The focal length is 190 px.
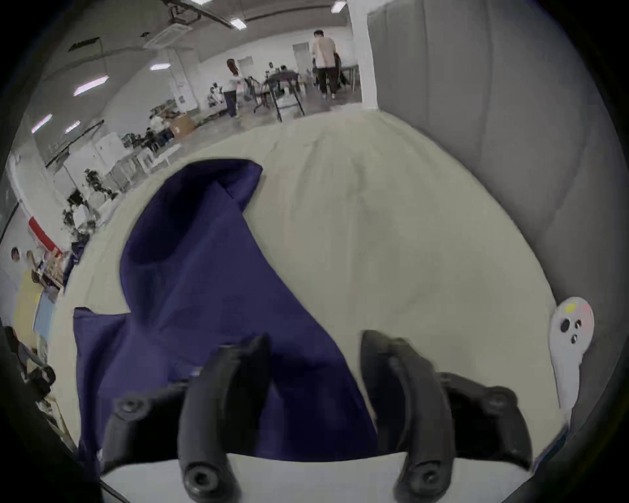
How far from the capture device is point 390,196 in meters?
0.22

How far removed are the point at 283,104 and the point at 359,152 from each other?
2.58m

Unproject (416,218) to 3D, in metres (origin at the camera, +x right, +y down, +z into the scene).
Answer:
(0.118, -0.039, 0.194)

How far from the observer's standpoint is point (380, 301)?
0.14 m

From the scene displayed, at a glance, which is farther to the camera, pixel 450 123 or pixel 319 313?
pixel 450 123

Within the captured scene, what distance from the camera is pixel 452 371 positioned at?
0.10 metres

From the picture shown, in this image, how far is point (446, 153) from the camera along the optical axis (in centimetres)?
27.4

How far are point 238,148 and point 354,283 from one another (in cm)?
49.1

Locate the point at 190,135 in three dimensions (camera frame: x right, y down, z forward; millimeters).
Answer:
(-4082, -3854, 4459)

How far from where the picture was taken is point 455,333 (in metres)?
0.12

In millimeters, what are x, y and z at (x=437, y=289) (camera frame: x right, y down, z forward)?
(110, 34, 141)

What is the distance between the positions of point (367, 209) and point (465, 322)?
0.16 m

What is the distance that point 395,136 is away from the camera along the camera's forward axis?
1.164 feet

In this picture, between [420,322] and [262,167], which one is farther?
[262,167]

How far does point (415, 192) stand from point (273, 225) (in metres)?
0.19

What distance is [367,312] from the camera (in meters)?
0.14

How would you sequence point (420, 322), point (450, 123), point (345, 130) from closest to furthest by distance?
point (420, 322) < point (450, 123) < point (345, 130)

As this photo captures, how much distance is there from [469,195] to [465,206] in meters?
0.04

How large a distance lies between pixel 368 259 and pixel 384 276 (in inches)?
0.89

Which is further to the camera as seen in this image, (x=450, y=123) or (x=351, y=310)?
(x=450, y=123)

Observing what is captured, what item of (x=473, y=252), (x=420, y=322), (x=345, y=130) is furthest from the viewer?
(x=345, y=130)

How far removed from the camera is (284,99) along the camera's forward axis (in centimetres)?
200.9

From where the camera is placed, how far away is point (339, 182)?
254 mm
